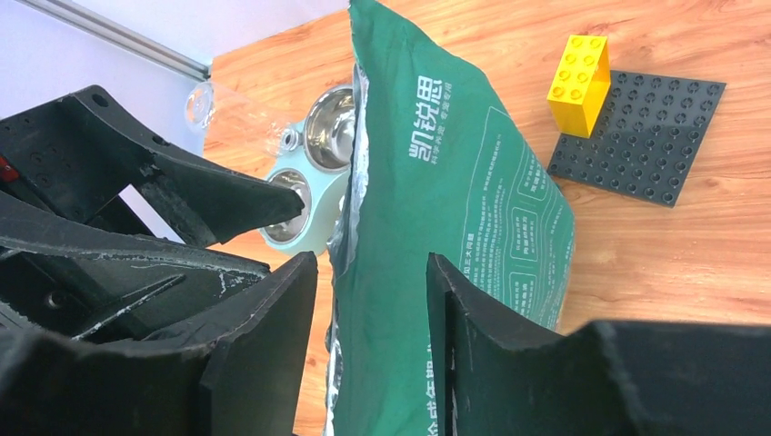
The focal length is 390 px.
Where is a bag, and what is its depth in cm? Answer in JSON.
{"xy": [454, 195], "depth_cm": 18.8}
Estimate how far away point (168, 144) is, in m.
0.203
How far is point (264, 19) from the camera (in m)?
0.715
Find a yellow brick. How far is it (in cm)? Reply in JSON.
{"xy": [582, 77], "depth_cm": 35.0}
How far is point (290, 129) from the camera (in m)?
0.616
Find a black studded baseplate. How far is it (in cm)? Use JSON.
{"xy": [635, 156], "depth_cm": 40.4}
